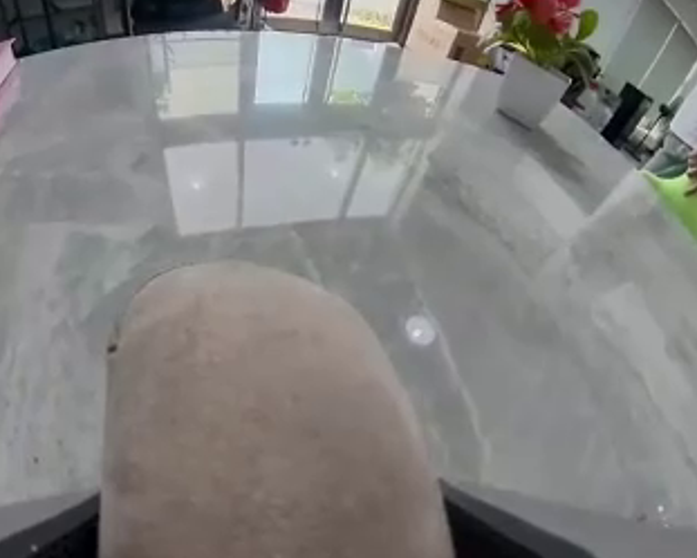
Depth of the spot at pixel (480, 261) from the viewer? A rough figure will do.
21 centimeters

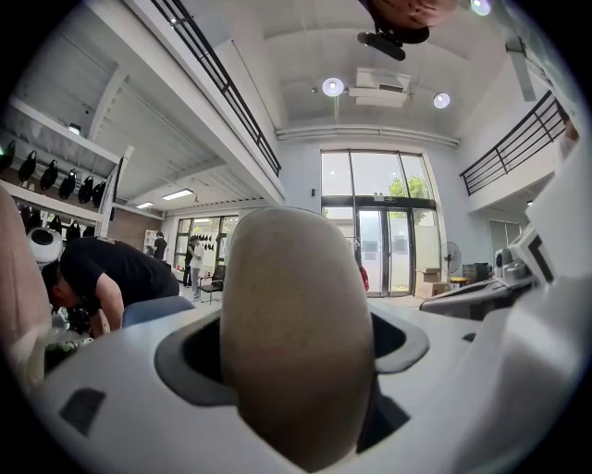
Depth of the spot at pixel (409, 151) from the viewer? A rough figure will do.
352 centimeters

